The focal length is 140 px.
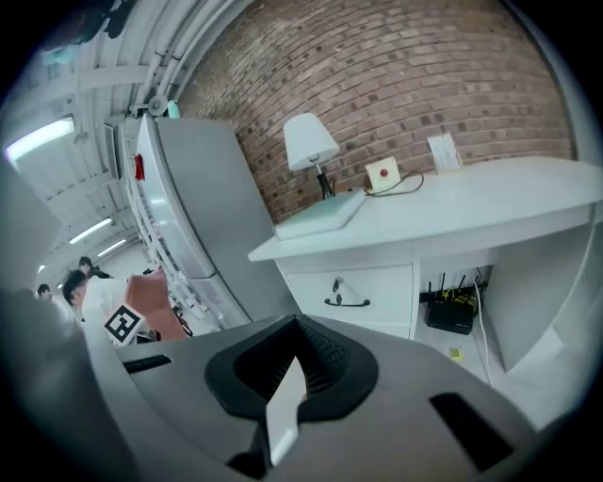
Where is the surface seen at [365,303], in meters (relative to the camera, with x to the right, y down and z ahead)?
(0.143, 0.132, 0.282)

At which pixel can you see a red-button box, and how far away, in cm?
(382, 173), 46.3 cm

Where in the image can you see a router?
[450,312]

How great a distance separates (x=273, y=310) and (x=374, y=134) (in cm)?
105.9

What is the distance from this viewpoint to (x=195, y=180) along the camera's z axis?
1.749ft

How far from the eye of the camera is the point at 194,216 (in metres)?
0.519

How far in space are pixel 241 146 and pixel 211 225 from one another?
0.651 m

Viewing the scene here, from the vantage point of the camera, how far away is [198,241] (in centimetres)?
52.2

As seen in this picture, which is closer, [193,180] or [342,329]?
[342,329]

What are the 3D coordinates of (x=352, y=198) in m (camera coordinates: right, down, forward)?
(0.119, -0.101, 0.299)

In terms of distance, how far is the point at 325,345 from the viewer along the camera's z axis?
7.2 cm

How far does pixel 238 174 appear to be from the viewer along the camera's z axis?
2.451 ft

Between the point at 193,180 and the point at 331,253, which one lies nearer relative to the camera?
the point at 331,253

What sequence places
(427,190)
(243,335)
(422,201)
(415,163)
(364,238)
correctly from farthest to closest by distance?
(415,163) → (427,190) → (422,201) → (364,238) → (243,335)

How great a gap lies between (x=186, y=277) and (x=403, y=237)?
1089 millimetres

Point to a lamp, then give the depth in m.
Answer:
(308, 141), 0.426 m

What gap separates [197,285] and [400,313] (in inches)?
35.94

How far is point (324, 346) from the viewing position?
7.2 centimetres

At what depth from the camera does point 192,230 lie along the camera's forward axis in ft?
1.662

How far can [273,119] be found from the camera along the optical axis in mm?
668
